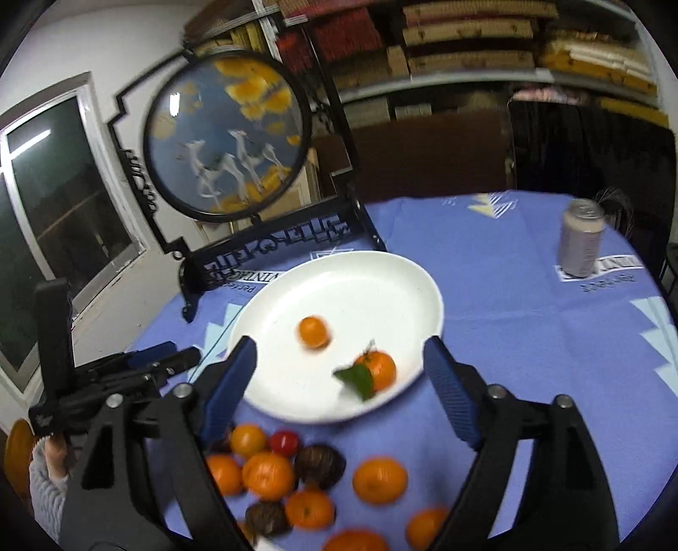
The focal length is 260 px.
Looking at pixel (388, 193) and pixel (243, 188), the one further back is pixel (388, 193).
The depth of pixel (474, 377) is 7.9 cm.
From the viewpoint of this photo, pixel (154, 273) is 113.4 cm away.
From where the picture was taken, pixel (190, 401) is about 6.6 cm away.
